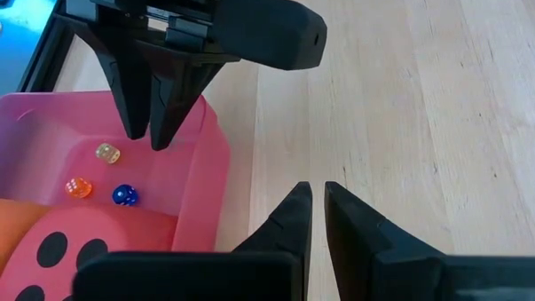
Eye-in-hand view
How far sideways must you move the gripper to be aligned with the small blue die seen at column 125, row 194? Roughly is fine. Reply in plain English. The side offset from the fingertips to the small blue die seen at column 125, row 194 works out to 15 cm to the left.
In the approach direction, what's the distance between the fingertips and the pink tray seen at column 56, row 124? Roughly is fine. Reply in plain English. The axial distance from the jaws to the pink tray seen at column 56, row 124 is 16 cm.
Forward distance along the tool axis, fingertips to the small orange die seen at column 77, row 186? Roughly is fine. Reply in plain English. In the gripper's forward direction, the gap from the tips to the small orange die seen at column 77, row 186 measures 12 cm.
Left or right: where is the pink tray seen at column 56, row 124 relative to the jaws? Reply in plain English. Horizontally, the pink tray seen at column 56, row 124 is offset from the gripper to the left.
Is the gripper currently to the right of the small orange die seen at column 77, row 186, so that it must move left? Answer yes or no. Yes
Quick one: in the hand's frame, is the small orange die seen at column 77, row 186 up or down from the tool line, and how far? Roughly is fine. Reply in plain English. The up/down move of the end effector in its own frame that lines it up with the small orange die seen at column 77, row 186 is 6 cm down.
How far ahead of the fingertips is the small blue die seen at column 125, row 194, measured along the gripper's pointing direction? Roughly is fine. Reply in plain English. Along the gripper's pointing direction, the small blue die seen at column 125, row 194 lies ahead of the fingertips by 12 cm.
